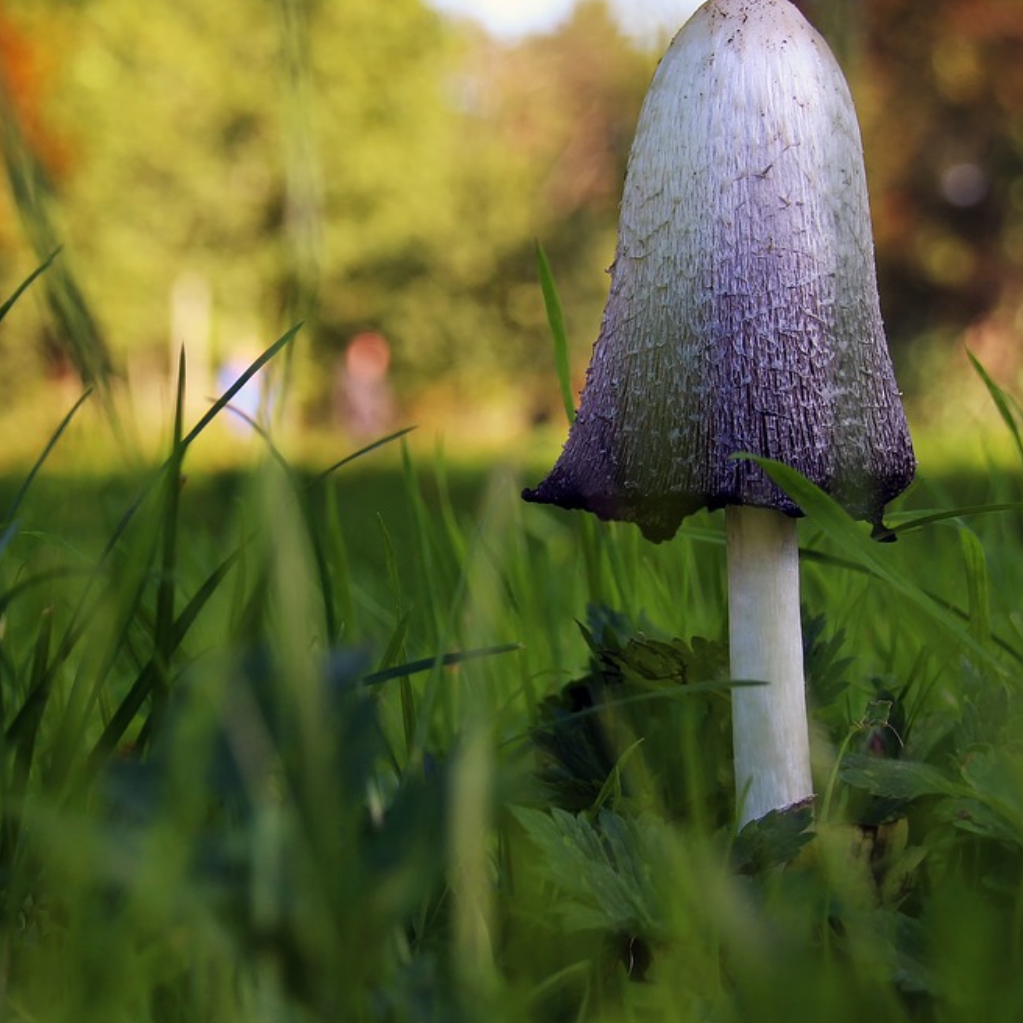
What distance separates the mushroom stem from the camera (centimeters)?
It's 36.3 centimetres away.
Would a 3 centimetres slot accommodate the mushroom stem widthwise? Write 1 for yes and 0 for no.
1
